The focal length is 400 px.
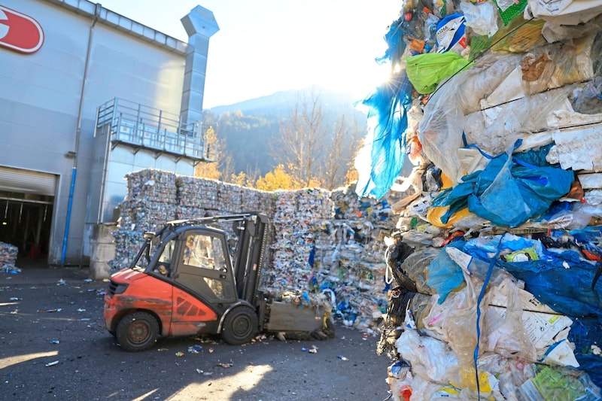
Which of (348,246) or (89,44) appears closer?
(348,246)

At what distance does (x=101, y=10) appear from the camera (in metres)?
16.2

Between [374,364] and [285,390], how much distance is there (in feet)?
5.94

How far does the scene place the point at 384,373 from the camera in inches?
213

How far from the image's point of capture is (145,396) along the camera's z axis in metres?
4.25

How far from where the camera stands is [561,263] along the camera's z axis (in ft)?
6.03

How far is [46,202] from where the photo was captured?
1550 centimetres

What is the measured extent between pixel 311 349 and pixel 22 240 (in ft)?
74.1

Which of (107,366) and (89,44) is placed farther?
(89,44)

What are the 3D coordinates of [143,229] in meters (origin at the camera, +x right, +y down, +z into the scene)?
(-4.31, 0.80, 10.84)

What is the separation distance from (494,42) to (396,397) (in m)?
2.23

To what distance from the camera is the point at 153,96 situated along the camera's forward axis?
58.5ft

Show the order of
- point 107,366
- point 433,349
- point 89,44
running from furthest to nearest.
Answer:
point 89,44
point 107,366
point 433,349

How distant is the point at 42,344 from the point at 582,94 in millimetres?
6986

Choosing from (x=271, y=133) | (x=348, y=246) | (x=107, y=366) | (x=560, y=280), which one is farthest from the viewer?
(x=271, y=133)

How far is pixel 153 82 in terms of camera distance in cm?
1786

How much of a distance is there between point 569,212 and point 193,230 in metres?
5.22

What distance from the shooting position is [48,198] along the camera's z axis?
17172mm

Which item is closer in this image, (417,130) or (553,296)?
(553,296)

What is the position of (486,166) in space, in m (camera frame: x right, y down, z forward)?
(1.06, -0.19, 2.27)

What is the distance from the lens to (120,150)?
47.5 ft

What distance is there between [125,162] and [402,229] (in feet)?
45.1

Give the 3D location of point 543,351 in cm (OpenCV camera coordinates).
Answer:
(116, 72, 189)
